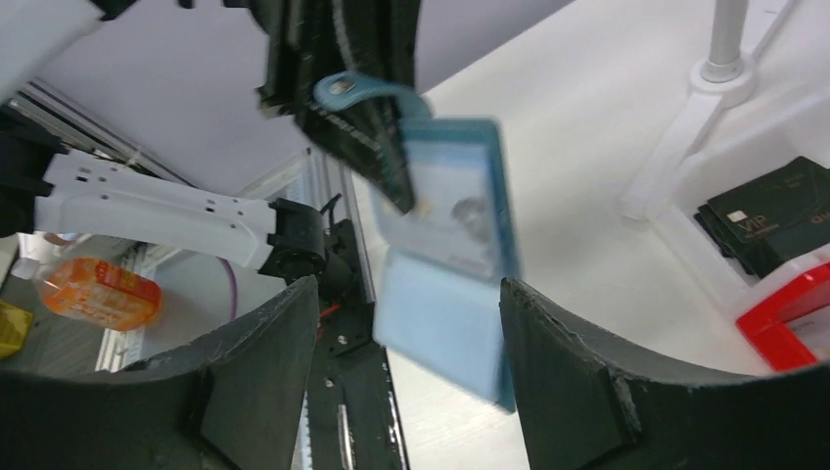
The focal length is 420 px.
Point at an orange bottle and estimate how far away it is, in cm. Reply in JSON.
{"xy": [93, 293], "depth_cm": 66.5}
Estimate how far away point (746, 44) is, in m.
0.442
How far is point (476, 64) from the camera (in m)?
0.661
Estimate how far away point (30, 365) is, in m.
2.603
